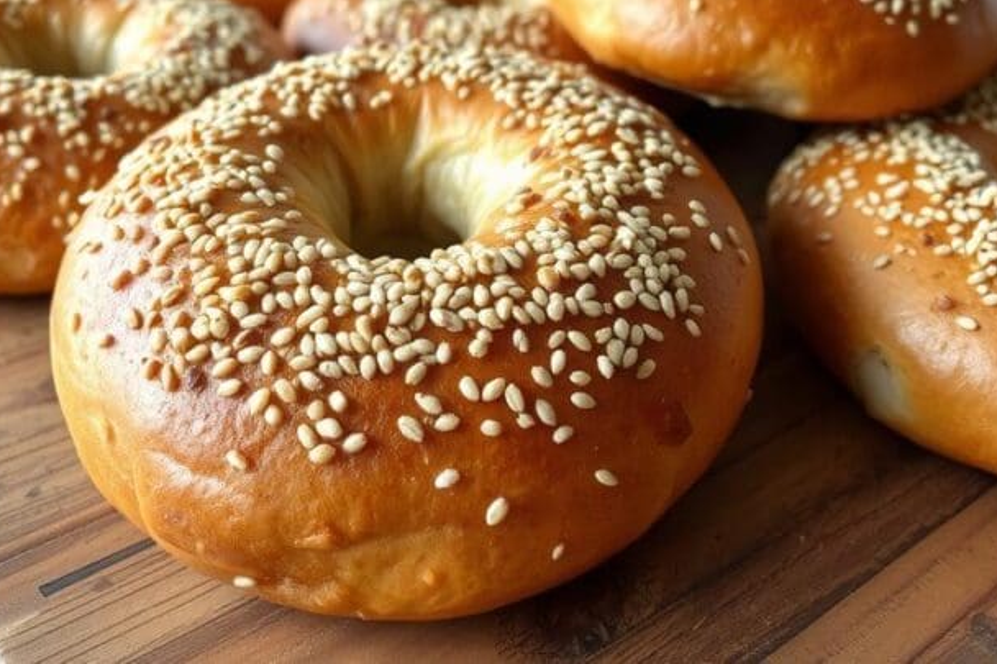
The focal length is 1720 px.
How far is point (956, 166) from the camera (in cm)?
28.7
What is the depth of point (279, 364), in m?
0.26
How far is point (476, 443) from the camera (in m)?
0.26
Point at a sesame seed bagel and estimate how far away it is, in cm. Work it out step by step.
Location: (420, 350)
Edges: (56, 369), (760, 286)
Apparent size = sqrt((760 - 56)^2 + (369 - 286)^2) = 709 px
Actual size ≈ 10.8 cm
Depth = focal length * actual size / apparent size = 1720 * 10.8 / 709 = 26.2 cm
